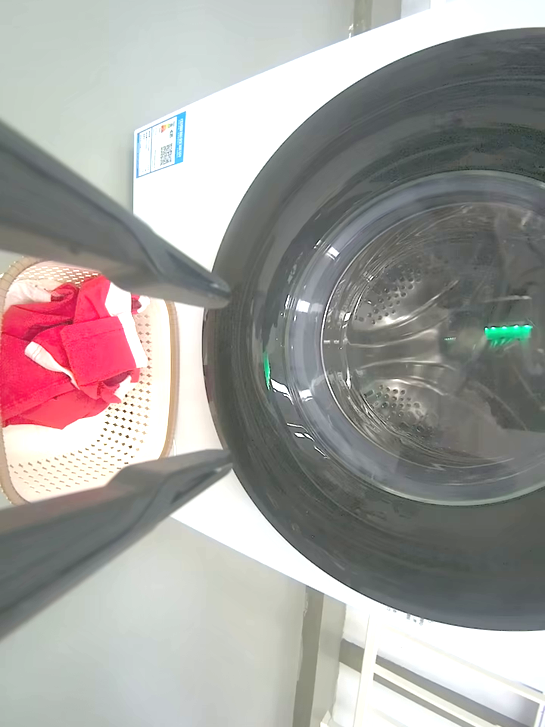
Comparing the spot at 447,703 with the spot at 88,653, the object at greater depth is the spot at 447,703.
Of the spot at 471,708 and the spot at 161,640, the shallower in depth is the spot at 161,640.
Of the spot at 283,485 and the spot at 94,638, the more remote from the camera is the spot at 94,638.
